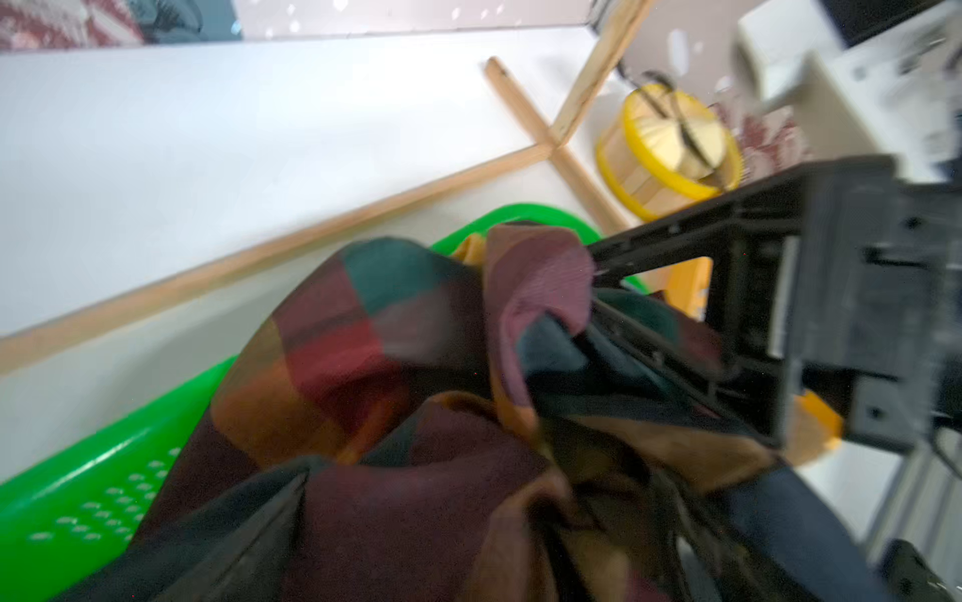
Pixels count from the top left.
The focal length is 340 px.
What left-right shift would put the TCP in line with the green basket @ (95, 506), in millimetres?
Left 154 mm.
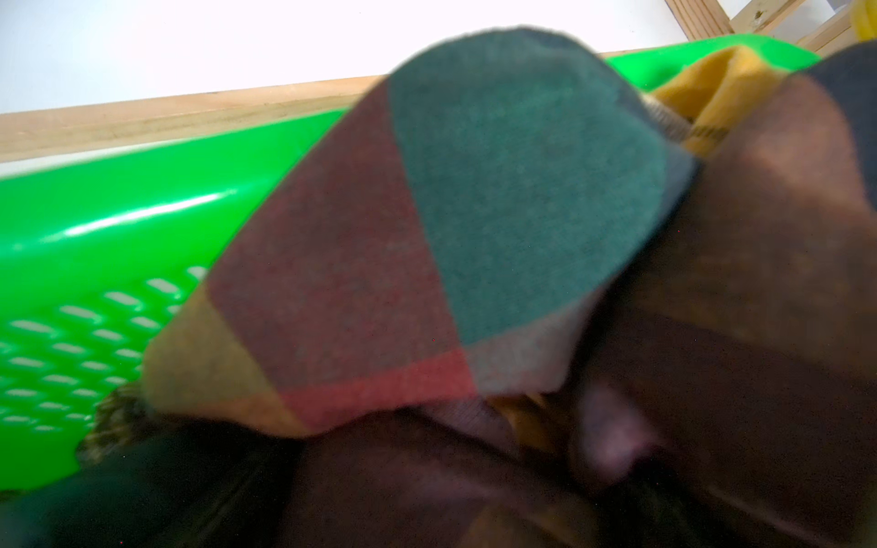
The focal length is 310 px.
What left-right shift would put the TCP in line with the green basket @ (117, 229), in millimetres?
Left 77 mm.
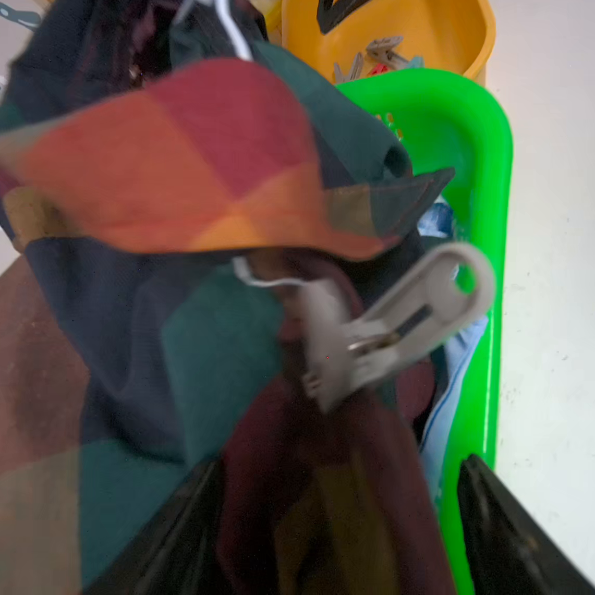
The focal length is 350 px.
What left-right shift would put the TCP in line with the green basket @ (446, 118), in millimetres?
Right 65 mm.
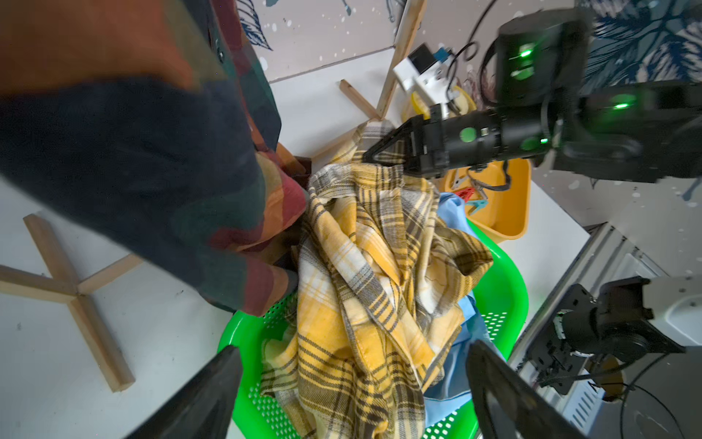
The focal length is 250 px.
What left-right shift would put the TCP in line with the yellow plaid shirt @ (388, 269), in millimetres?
Right 42 mm.
